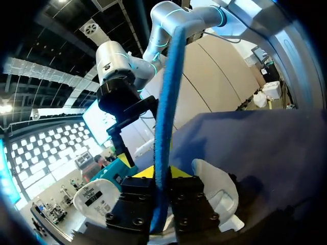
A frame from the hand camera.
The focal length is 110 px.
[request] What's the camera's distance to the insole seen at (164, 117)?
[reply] 8 cm
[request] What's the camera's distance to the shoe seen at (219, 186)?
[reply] 9 cm
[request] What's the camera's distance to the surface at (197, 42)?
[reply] 185 cm
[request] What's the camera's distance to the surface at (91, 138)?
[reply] 604 cm
